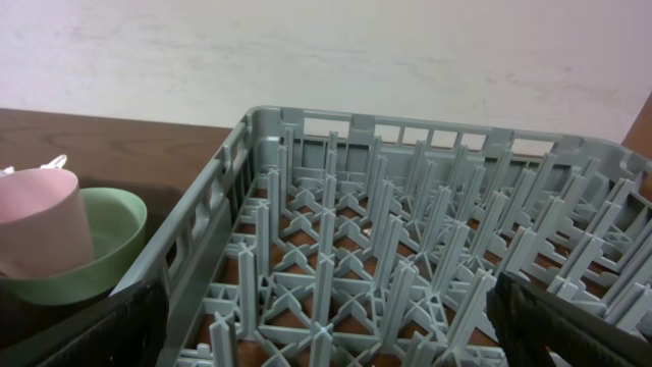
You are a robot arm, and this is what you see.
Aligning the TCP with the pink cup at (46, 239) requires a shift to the left.
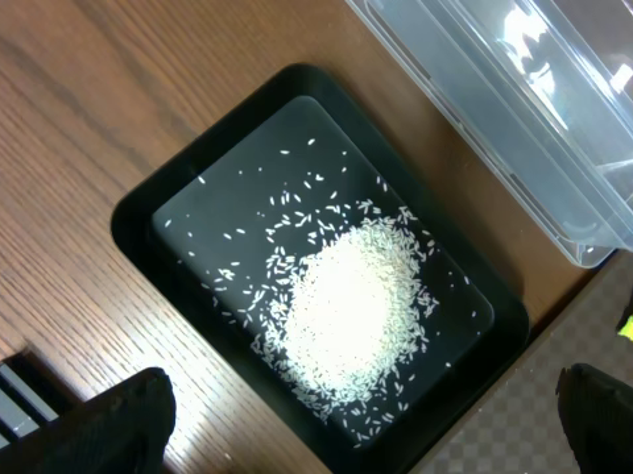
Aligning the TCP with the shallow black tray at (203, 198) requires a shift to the left.
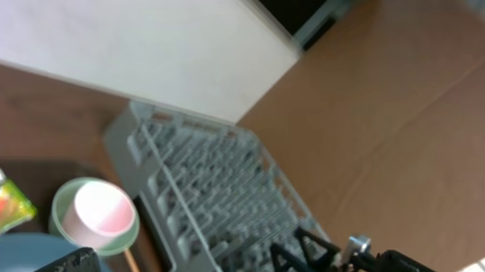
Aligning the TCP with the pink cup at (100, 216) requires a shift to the left.
